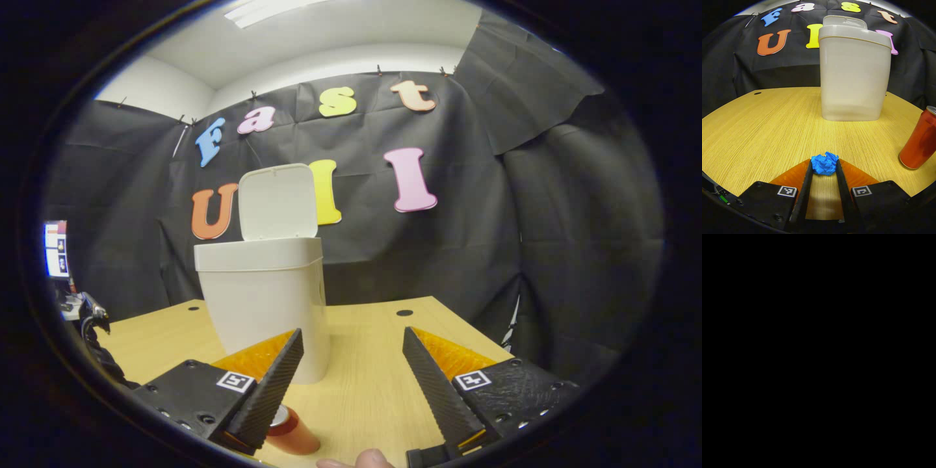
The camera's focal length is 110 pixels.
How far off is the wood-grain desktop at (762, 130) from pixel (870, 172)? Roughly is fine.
about 25 cm
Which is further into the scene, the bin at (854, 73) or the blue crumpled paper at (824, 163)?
the bin
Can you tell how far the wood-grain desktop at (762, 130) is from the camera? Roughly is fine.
about 23 cm
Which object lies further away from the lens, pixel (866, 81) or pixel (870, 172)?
pixel (866, 81)
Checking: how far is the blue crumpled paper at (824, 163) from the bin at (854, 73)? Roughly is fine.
about 21 cm
